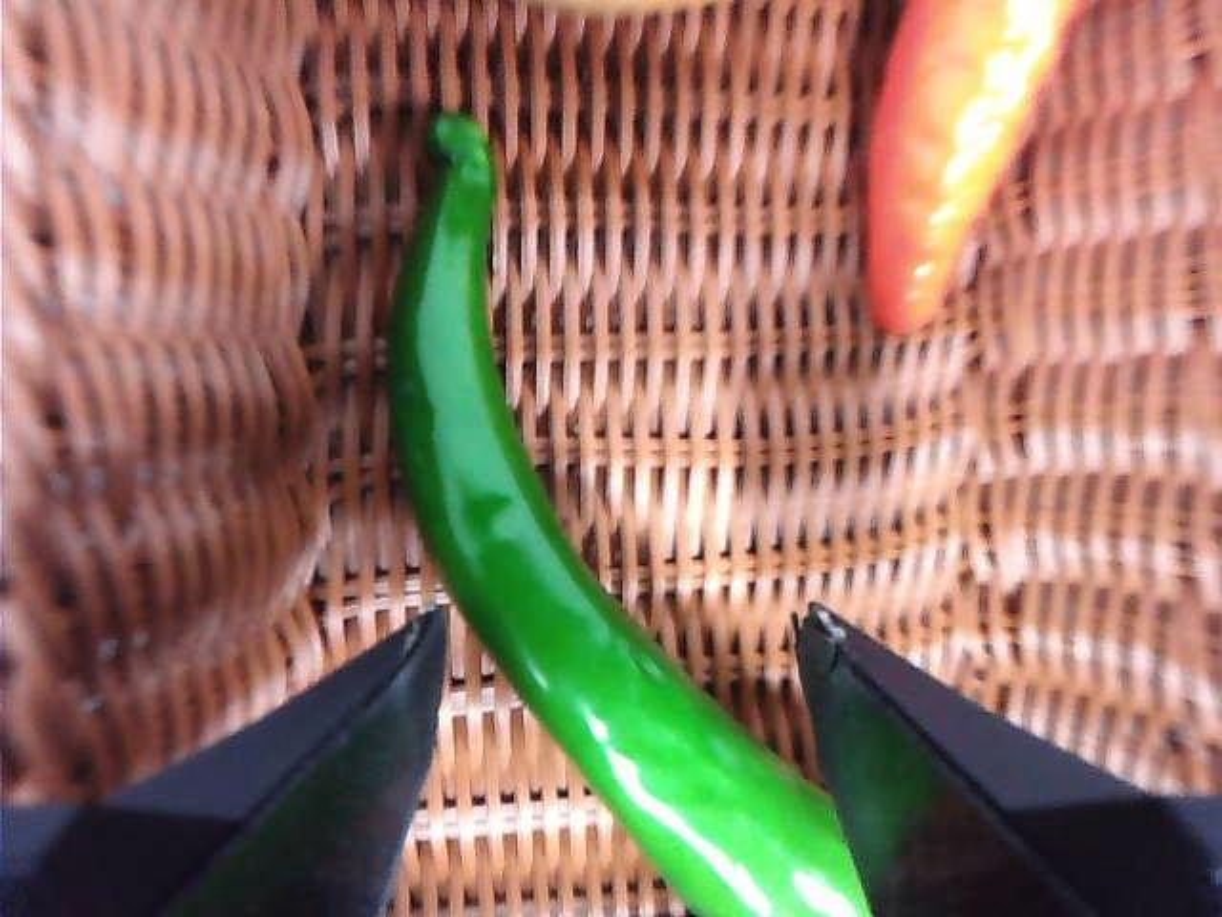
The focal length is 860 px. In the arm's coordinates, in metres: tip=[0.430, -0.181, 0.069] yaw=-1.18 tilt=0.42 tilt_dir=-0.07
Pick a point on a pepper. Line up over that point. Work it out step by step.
Pepper: at (527, 591)
Going straight down, the gripper lands at: (614, 648)
Error right in the picture ≈ -0.014 m
Error up in the picture ≈ 0.009 m
Picture right, in the arm's axes = (cos(yaw), sin(yaw)) = (cos(-1.18), sin(-1.18)) = (0.381, -0.925)
Picture up, in the arm's axes = (-sin(yaw), cos(yaw)) = (0.925, 0.381)
Move = error right × picture right + error up × picture up = -0.014 × (0.381, -0.925) + 0.009 × (0.925, 0.381) = (0.003, 0.016) m
New position = tip + move = (0.430, -0.181) + (0.003, 0.016) = (0.433, -0.165) m
Distance to move = √(0.003² + 0.016²) = 0.016 m
Lined up before the move (within 0.02 m)? 0.016 < 0.02, so yes
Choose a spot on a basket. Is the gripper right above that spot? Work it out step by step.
Basket: at (1148, 495)
Going straight down, the gripper lands at: (614, 648)
Error right in the picture ≈ 0.100 m
Error up in the picture ≈ 0.023 m
Picture right, in the arm's axes = (cos(yaw), sin(yaw)) = (cos(-1.18), sin(-1.18)) = (0.381, -0.925)
Picture up, in the arm's axes = (-sin(yaw), cos(yaw)) = (0.925, 0.381)
Move = error right × picture right + error up × picture up = 0.100 × (0.381, -0.925) + 0.023 × (0.925, 0.381) = (0.059, -0.084) m
New position = tip + move = (0.430, -0.181) + (0.059, -0.084) = (0.489, -0.265) m
Distance to move = √(0.059² + (-0.084)²) = 0.103 m
Lined up (within 0.02 m)? 0.103 ≥ 0.02, so no
